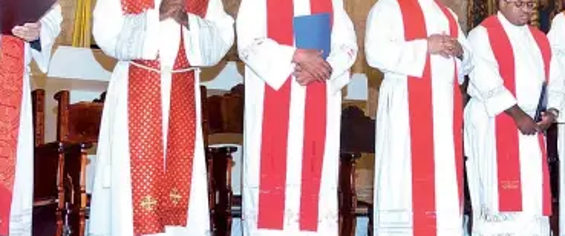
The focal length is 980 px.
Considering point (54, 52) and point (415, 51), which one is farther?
point (54, 52)

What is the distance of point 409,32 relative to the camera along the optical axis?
204 inches

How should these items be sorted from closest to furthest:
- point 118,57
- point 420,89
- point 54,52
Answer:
point 118,57, point 420,89, point 54,52

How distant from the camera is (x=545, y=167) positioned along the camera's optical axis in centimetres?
550

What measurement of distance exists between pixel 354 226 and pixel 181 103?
4.34ft

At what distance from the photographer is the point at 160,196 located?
13.9 feet

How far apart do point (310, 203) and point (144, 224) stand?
906 mm

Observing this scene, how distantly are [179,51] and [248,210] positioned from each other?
864 millimetres

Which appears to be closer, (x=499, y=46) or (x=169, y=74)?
(x=169, y=74)

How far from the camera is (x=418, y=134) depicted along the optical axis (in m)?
5.05

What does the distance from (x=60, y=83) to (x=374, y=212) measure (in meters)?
3.30

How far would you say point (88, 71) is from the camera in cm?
688

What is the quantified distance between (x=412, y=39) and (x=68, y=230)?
201cm

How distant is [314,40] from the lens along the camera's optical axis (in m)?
4.78

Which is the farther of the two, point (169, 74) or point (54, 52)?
point (54, 52)

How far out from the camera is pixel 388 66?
5.06 m

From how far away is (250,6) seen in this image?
487 centimetres

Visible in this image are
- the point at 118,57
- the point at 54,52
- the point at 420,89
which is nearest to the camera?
the point at 118,57

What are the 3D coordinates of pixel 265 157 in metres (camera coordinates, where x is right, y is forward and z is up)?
(-0.08, 4.75, -0.19)

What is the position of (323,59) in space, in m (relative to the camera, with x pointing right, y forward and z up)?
(0.20, 4.79, 0.29)

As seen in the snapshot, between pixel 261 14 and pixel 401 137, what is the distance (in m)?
0.96

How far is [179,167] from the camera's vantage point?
4.33 meters

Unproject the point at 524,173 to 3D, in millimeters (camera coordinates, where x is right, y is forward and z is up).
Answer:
(1343, 5397, -311)
